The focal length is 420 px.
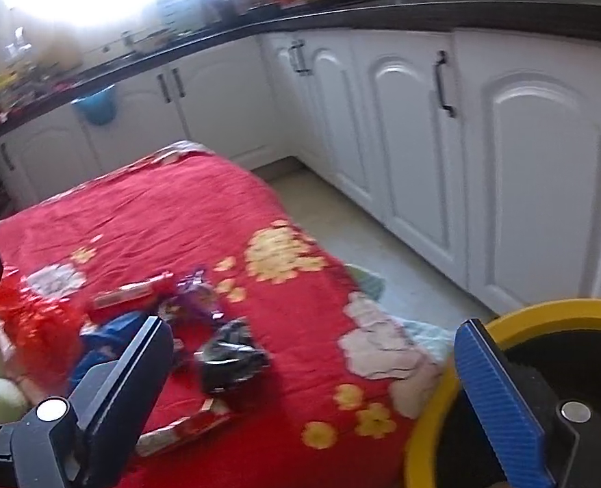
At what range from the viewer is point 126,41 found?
6.239ft

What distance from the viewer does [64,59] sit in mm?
1823

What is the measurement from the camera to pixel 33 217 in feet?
2.176

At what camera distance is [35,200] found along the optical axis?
5.199 feet

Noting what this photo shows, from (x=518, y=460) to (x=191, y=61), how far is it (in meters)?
1.795

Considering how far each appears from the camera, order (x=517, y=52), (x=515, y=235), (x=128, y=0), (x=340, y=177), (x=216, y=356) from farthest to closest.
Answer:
(x=128, y=0) → (x=340, y=177) → (x=515, y=235) → (x=517, y=52) → (x=216, y=356)

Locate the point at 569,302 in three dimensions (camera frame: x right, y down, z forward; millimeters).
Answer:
(237, 56, 316)

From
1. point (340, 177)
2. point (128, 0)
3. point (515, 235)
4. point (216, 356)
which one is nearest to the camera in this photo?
point (216, 356)

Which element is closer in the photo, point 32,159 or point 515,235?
point 515,235

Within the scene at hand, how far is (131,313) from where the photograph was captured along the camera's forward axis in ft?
1.137

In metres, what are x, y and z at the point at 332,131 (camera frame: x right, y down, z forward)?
(0.105, -0.373, 1.355)

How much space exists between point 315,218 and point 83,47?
5.103ft

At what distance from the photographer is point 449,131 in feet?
2.480

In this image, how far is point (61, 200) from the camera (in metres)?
0.711

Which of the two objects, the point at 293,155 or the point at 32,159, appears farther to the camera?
the point at 293,155

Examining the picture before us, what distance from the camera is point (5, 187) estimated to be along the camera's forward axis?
56.58 inches

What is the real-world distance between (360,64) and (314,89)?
1.268 feet

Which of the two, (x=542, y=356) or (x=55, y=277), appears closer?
(x=542, y=356)

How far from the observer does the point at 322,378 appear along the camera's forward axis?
0.263 meters

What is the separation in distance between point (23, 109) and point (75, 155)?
0.316m

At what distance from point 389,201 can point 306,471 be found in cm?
99.8

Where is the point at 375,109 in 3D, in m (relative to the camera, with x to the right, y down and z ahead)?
(0.187, -0.336, 1.000)

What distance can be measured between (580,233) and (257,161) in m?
1.535
